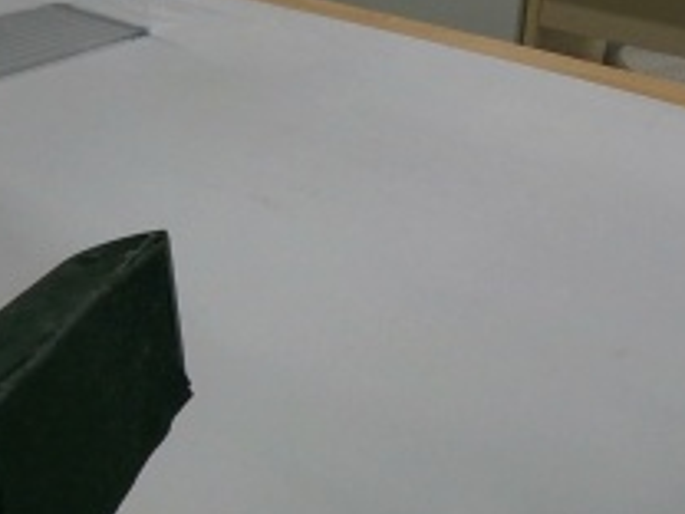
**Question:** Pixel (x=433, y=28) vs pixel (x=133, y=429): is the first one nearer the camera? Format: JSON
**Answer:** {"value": false}

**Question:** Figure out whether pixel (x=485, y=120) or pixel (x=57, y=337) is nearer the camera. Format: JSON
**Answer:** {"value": "pixel (x=57, y=337)"}

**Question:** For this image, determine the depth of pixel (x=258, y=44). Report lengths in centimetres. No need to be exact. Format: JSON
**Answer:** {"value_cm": 46}

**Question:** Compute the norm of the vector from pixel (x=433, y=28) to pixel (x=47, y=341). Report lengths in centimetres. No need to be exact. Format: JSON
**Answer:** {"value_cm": 53}

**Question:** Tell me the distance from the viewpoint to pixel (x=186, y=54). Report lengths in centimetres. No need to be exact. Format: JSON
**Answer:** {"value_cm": 44}

